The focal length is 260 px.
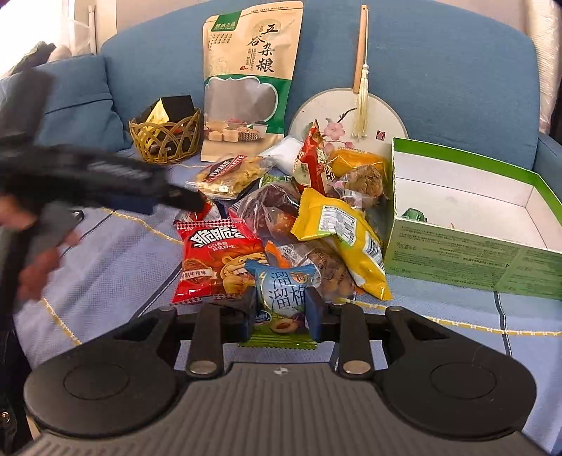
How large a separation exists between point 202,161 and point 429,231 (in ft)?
1.226

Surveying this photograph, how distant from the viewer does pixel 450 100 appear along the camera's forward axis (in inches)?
12.36

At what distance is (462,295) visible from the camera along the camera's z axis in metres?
0.211

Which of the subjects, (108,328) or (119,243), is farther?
(119,243)

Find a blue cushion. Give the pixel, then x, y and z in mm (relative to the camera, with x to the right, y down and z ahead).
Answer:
(77,102), at (-492, -307, 418)

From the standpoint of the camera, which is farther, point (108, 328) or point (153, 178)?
point (108, 328)

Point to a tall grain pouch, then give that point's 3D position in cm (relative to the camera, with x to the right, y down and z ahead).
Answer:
(249, 81), at (-5.3, -23.4, 35.9)

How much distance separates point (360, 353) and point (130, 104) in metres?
0.707

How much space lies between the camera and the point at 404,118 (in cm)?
35.4

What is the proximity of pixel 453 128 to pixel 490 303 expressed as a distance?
0.277m

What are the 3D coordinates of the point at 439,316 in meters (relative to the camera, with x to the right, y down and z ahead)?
(0.141, 0.078, 0.196)

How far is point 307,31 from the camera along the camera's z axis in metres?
0.351

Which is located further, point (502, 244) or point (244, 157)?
point (244, 157)

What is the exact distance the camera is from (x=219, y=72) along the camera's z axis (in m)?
0.364

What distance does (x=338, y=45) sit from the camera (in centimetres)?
34.4

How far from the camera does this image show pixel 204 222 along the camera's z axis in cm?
25.9

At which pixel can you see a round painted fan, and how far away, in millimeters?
(351,116), 376 millimeters

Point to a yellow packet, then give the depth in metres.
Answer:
(344, 239), 0.199 metres

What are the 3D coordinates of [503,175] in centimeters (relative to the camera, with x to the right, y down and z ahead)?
(35.6, -8.9, 30.5)

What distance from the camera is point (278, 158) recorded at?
1.227 feet

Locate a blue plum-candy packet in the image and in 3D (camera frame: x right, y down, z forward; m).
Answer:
(282, 291), at (0.000, 0.029, 0.124)

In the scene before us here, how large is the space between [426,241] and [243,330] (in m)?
0.184
